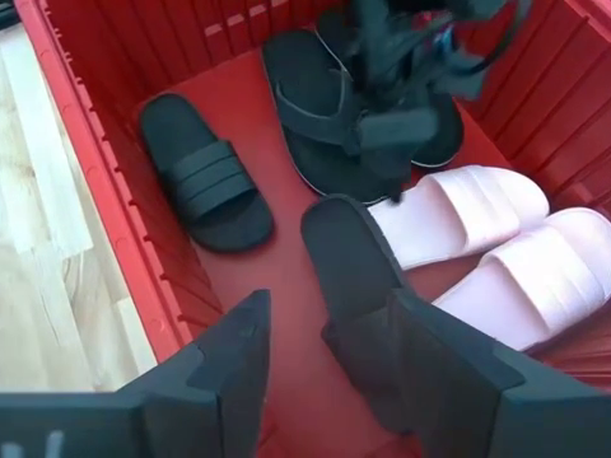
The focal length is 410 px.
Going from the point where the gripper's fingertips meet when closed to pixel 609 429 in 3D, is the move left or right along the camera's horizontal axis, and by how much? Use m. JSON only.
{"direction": "right", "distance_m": 0.024}

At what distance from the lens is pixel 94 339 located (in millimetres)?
463

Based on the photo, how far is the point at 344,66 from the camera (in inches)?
21.01

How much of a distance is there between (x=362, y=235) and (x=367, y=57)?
16.1 centimetres

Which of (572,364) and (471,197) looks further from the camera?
(471,197)

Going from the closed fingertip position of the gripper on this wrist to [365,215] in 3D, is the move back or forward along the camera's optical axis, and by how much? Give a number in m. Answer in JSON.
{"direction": "forward", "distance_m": 0.296}

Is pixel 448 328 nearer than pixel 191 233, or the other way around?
pixel 448 328

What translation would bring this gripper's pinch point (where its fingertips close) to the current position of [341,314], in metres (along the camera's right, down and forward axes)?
(0.028, 0.066, 0.303)

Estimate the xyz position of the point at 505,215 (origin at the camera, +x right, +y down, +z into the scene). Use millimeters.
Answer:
(225, -15, 467)

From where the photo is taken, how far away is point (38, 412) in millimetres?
34

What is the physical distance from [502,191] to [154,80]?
1.531ft

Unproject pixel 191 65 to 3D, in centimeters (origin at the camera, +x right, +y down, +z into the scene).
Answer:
(-15.7, -22.6, 56.7)

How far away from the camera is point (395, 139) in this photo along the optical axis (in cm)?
31.7

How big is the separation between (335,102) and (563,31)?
0.24m

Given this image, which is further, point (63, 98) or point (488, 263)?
point (488, 263)

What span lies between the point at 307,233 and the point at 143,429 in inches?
16.26

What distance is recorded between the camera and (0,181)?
0.54 meters

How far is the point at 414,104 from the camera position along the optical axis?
0.36 meters

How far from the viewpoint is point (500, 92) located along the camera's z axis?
0.48 meters

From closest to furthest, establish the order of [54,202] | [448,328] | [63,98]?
[448,328] < [63,98] < [54,202]

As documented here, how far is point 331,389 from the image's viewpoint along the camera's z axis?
0.44m

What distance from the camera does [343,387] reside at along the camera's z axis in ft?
1.44

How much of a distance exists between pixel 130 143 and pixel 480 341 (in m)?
0.42

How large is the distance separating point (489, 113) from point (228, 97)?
33.8cm

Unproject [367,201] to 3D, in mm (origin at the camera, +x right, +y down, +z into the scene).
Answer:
(72, -32, 489)

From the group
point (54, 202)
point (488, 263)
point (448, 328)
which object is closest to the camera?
point (448, 328)

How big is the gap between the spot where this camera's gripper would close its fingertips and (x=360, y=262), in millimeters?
300
